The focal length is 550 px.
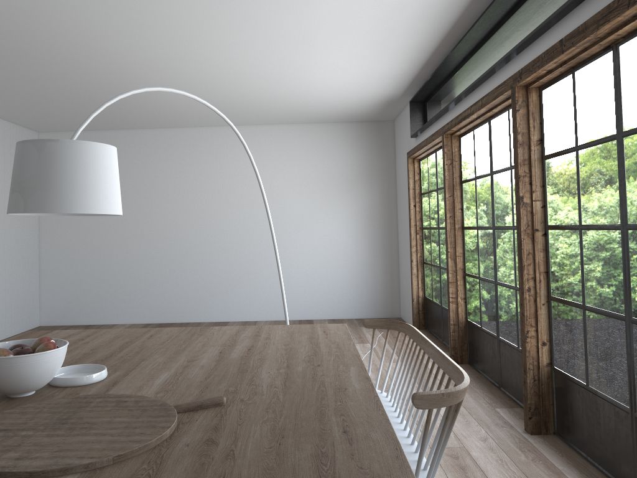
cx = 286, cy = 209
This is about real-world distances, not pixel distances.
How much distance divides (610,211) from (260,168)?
5.70 metres

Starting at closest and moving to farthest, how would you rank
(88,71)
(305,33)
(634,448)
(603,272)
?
(634,448) → (603,272) → (305,33) → (88,71)

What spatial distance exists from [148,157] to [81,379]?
634cm

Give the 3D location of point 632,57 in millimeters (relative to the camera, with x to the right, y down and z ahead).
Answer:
(1565, -687, 2488)

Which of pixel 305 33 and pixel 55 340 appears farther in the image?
pixel 305 33

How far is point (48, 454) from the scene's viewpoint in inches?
53.1

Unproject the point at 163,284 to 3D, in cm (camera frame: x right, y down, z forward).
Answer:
(-179, 109, 800)

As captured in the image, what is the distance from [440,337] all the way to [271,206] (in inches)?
120

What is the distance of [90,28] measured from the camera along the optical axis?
13.5 ft

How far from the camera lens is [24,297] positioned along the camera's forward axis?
7.62 m

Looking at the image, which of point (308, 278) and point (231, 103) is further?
point (308, 278)

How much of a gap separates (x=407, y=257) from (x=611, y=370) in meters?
4.52

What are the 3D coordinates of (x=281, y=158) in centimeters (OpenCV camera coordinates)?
(-8, -74, 801)

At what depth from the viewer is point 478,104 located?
4208 mm

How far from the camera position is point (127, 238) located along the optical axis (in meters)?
8.04

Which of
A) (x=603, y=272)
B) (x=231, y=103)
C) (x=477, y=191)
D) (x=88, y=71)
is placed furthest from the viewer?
(x=231, y=103)

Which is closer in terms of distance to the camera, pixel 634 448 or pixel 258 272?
pixel 634 448

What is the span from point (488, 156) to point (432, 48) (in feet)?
3.59

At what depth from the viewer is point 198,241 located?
26.3 feet

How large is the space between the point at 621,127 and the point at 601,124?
0.19 metres

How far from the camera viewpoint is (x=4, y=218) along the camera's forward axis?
7.16m

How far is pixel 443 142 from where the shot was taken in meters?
5.27

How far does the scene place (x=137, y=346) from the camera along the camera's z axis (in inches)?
107
